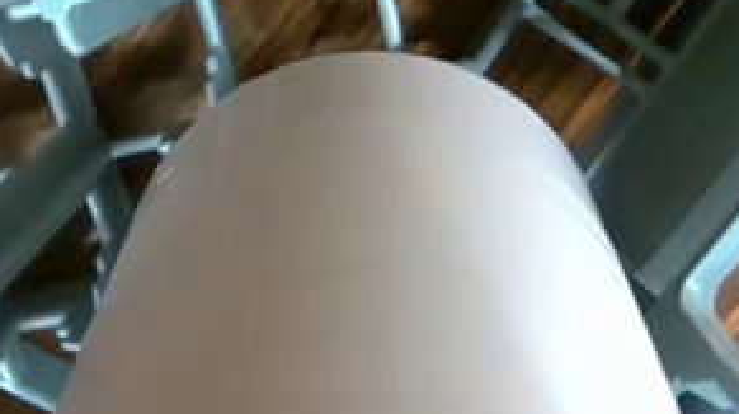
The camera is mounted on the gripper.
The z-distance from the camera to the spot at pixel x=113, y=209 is 19.8 cm.
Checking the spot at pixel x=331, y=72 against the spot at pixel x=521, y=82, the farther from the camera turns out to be the spot at pixel x=521, y=82.
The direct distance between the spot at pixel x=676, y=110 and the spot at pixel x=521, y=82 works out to 3.7 cm.
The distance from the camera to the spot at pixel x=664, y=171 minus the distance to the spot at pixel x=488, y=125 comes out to 6.4 cm.
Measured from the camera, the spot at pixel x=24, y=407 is 22.3 cm away.
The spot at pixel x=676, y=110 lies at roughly 17.1 cm from the camera.
